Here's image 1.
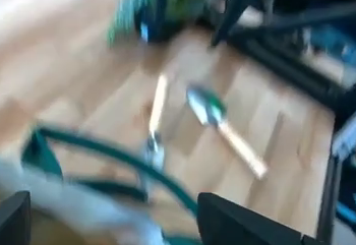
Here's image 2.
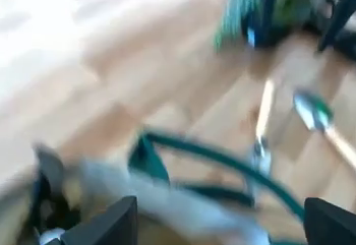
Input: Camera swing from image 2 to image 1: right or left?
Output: right
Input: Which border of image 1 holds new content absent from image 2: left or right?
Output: right
